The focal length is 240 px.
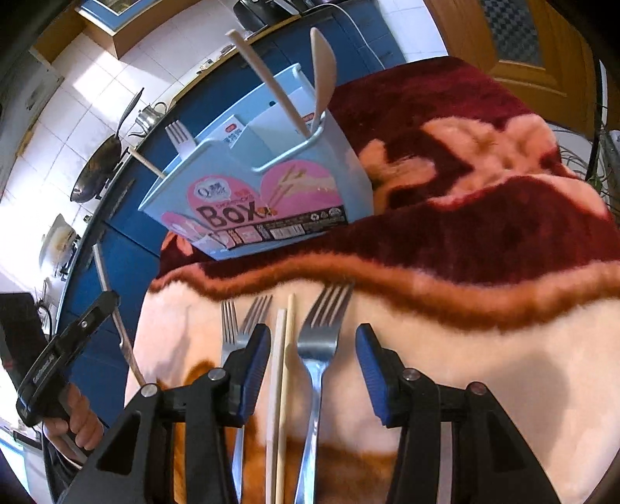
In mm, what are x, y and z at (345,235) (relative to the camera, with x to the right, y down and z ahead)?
(24, -23, 163)

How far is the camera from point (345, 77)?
2.581ft

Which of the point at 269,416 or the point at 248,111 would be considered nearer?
the point at 269,416

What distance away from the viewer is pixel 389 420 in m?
0.064

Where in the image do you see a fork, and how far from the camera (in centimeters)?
[320, 333], 12.3 centimeters

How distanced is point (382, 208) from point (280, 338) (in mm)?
123

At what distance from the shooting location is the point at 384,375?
7.7 centimetres

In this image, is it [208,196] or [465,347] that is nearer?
[465,347]

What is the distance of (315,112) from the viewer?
0.108 metres

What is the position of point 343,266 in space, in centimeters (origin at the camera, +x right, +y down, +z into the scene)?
(2.1, -0.2, 15.3)

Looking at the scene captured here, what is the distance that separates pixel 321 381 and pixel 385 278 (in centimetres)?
6.7

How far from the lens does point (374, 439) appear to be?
0.304 ft

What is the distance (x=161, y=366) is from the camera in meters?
0.230

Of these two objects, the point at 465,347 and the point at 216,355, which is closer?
the point at 465,347

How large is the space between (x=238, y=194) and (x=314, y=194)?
0.168 ft

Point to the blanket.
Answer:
(484, 380)

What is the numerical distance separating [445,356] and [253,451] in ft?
0.437

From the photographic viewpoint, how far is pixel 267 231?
0.184 meters

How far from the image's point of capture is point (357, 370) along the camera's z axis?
11.6 cm
